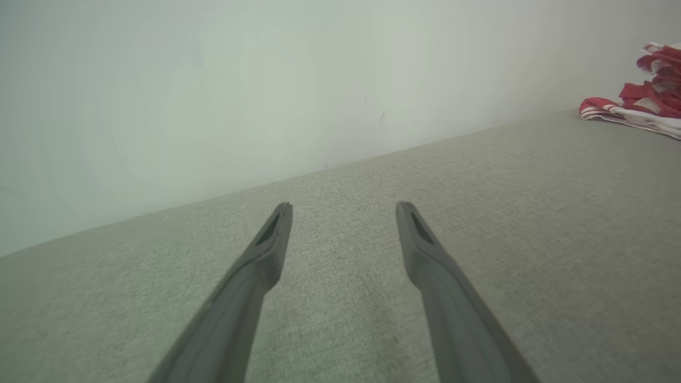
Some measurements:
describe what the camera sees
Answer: Two dark gripper fingers point out over a plain grey surface that meets a pale wall, with a heap of red and white fabric at the right edge.
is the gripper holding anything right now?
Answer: No, there's nothing between the fingers.
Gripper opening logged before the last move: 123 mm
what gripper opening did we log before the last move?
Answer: The logged gripper opening was 123 mm.
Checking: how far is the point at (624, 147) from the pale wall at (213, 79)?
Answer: The segment joining the point at (624, 147) and the pale wall at (213, 79) has a length of 52.7cm.
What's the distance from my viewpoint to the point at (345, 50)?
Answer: In camera coordinates, the point at (345, 50) has a depth of 40.8cm.
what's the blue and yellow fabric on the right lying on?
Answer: It's red and white, on the grey surface.
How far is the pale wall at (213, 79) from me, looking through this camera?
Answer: The camera is separated from the pale wall at (213, 79) by 37.1cm.
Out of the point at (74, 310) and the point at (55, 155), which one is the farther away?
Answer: Between the point at (74, 310) and the point at (55, 155), the one lying at greater depth is the point at (55, 155).
